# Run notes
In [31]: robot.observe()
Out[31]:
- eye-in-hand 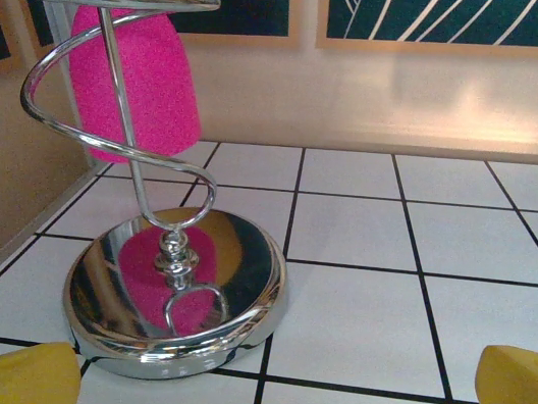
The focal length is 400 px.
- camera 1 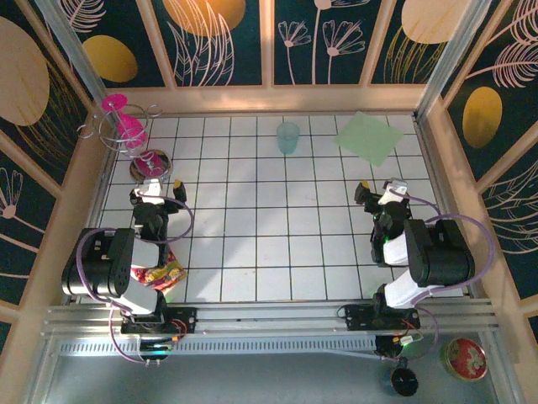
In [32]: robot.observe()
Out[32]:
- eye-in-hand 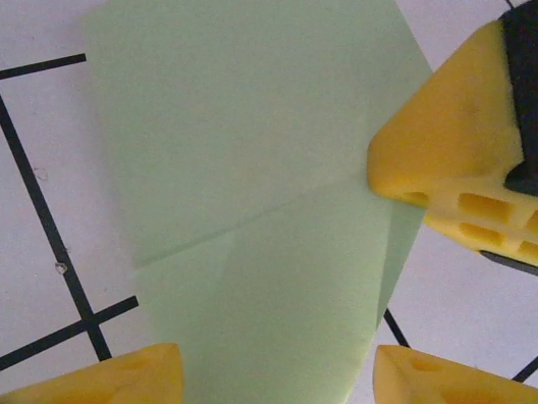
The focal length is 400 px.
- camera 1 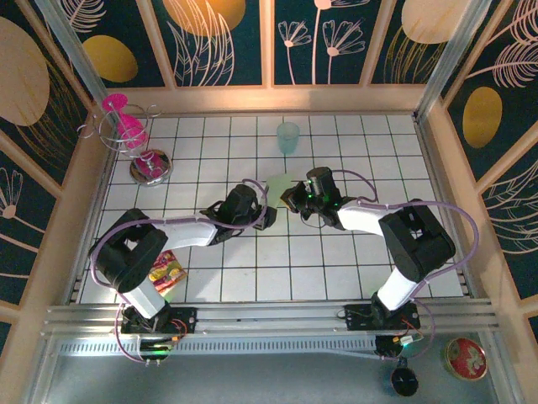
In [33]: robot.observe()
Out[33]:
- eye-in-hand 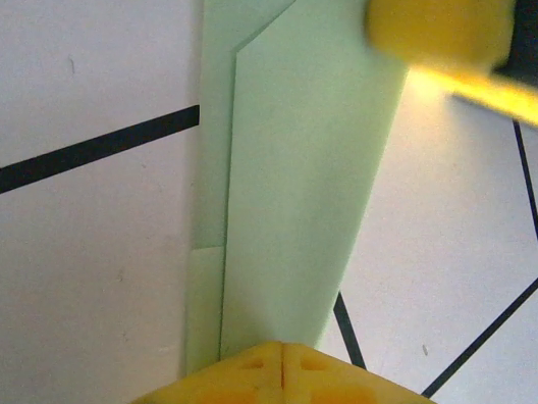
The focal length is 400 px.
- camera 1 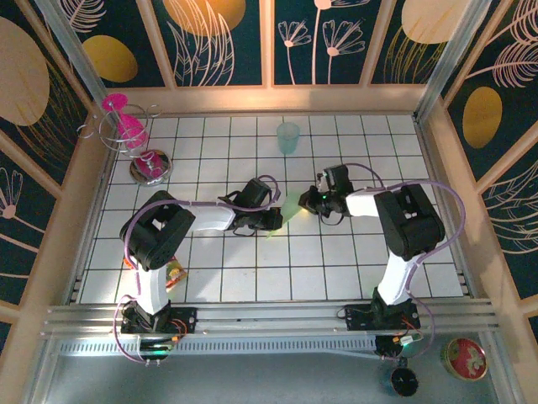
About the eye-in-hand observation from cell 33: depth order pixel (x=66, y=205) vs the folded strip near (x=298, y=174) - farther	the folded strip near (x=298, y=174)
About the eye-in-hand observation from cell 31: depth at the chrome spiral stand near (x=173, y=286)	25.1 centimetres
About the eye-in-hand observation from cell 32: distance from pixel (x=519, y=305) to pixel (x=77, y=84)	21.4 centimetres
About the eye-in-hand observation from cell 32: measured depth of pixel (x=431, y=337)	16.2 centimetres
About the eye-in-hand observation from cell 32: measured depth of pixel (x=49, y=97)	15.6 centimetres
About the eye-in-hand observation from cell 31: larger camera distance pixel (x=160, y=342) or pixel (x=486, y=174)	pixel (x=486, y=174)
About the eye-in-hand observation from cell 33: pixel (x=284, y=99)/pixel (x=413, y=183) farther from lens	pixel (x=413, y=183)
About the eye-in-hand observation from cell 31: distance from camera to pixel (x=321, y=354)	23.1 centimetres
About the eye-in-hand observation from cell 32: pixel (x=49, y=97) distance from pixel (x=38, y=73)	1.1 centimetres
